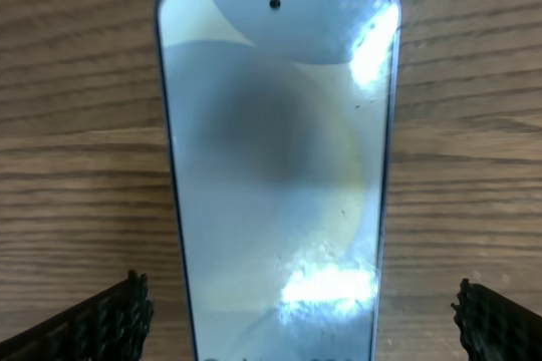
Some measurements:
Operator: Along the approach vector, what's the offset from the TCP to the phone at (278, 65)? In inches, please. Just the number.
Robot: 1.4
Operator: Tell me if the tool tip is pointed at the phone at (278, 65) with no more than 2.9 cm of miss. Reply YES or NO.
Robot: NO
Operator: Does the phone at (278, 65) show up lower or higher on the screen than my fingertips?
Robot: higher
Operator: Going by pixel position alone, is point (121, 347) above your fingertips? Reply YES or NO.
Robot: NO
